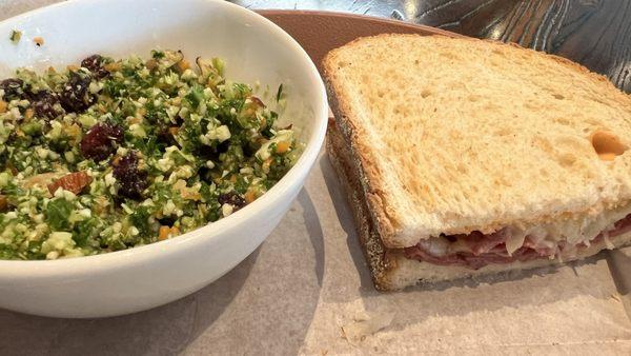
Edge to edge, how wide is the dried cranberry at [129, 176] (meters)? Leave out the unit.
0.010
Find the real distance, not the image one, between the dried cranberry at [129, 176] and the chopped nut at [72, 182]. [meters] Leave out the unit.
0.018
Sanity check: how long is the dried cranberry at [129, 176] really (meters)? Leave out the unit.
0.015
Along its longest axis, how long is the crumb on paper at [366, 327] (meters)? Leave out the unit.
0.021
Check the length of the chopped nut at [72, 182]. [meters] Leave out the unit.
0.014
